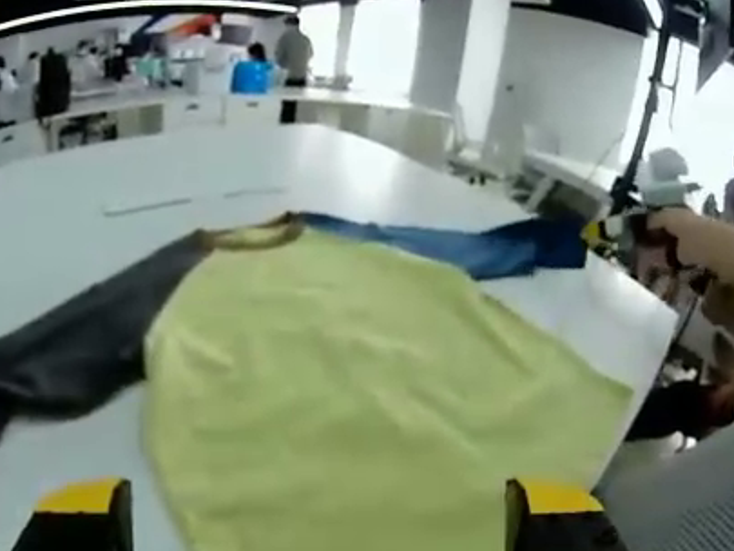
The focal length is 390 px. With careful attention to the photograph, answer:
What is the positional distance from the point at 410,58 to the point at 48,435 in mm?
5274

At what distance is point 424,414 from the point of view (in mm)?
245

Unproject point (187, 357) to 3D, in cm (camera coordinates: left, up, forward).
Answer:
(12.5, -5.6, 24.4)

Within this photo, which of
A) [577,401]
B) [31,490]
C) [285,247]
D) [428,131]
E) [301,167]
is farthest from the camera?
[428,131]

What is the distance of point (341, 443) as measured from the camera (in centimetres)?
21.2

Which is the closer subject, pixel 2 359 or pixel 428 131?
pixel 2 359

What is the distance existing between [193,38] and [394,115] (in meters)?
3.98

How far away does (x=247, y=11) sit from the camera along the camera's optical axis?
4.93m

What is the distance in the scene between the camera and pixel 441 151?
3558mm

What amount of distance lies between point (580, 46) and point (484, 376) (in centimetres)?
484.5

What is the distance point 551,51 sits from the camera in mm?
3663

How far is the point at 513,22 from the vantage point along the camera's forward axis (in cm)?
385.6

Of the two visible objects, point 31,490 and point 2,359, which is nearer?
point 31,490

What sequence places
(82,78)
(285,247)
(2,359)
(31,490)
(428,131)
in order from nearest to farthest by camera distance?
(31,490) → (2,359) → (285,247) → (428,131) → (82,78)

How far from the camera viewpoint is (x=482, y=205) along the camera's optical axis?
27.88 inches

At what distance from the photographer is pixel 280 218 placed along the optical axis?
1.561 feet

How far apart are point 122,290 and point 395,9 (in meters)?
5.57

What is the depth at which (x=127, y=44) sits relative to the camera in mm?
4117

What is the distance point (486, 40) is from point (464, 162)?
5.615 ft

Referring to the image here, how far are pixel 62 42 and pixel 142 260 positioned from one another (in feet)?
19.80

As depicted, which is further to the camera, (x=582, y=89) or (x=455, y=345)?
(x=582, y=89)

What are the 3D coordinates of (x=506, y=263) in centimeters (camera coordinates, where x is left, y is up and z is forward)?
(-18.2, 1.9, 47.9)

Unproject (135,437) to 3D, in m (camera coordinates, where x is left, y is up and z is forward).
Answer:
(0.136, -0.094, 0.182)
